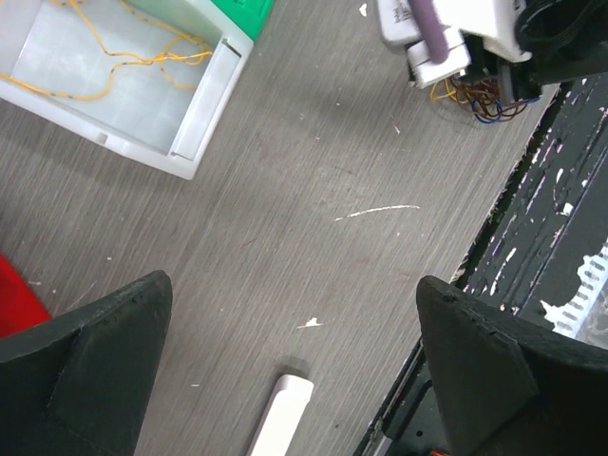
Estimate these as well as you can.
does the white bin at (201,133) sit closer to the lens than pixel (136,424) does
1: Yes
2: No
2
Check whether the distance from the camera to the ball at (477,95) is below 20 inches.
1: Yes
2: No
1
What distance separates the white bin at (201,133) from the ball at (477,95)?
1: 9 inches
2: 5 inches
1
What is the distance between the camera and pixel (183,84)?
1: 14 inches
2: 9 inches
1
So is pixel (344,153) further from the camera than 8 inches, would you say?
1: Yes
2: No
1
Report the point-to-point distance between pixel (494,202) and pixel (183,84).
1: 31 inches
2: 12 inches
3: 50 inches
4: 19 inches
2
